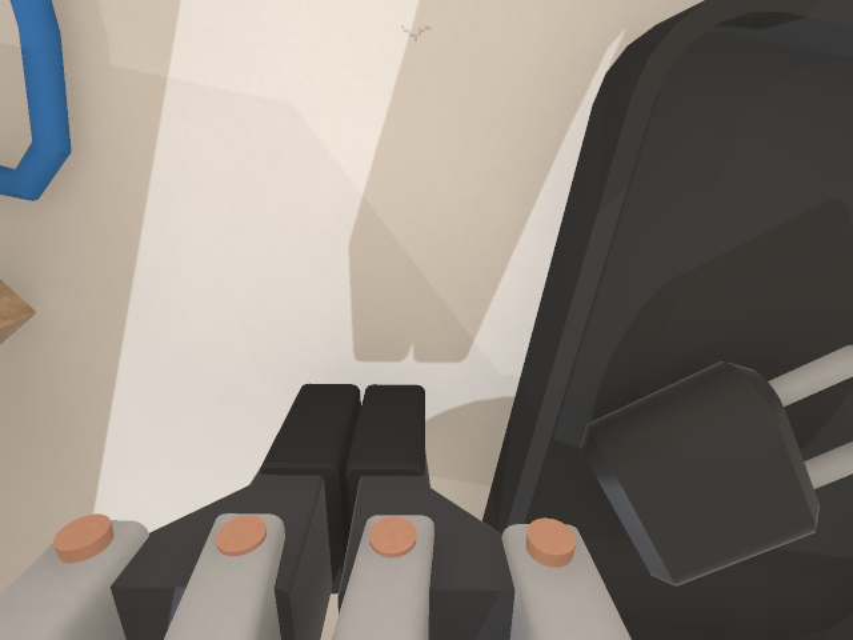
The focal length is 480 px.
Prompt: pointing line of jaws within 3 cm of the spot at pixel <264, 39>
True or false?
Response: False

Prompt: From the tips of the fingers, how far is it to the charger at <715, 466> (centimetres)?
Response: Roughly 5.6 cm

Prompt: Tell the distance of the fingers tips to the spot at pixel <696, 591>. I need it in centimetres.
Response: Roughly 8.2 cm

Prompt: Would the hand remain short of the tray at <701, 296> following a 2 cm forward move along its axis? True or false?
Response: False

Prompt: Which side of the fingers is the spot at pixel <571, 503> on, and how far over (centimetres)?
Response: Right 3.9 cm

Prompt: The tray at <701, 296> sits on which side of the fingers, left or right?
Response: Right

Prompt: Project the fingertip-to-spot at pixel <571, 503> vector onto the approach axis: how long is it (centimetres)?
Response: Roughly 0.7 cm

